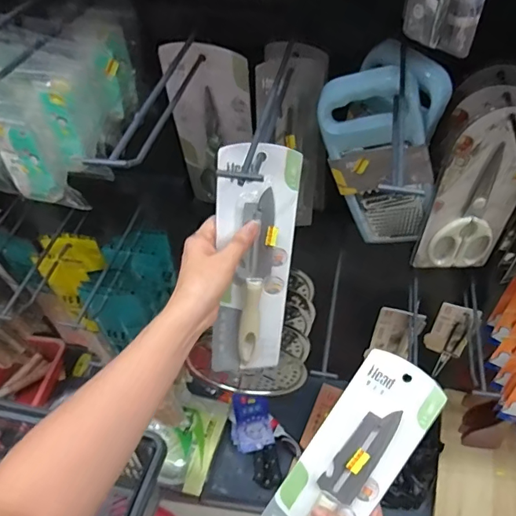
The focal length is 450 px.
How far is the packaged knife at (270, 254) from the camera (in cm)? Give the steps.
Edges: (260, 142), (251, 370)
True size parallel to the image plane ≈ 26.7 cm
Size in pixels = √((260 − 251)² + (370 − 142)²) = 228 px
Depth = focal length × true size ÷ size in pixels = 450 × 26.7 ÷ 228 = 52.7 cm
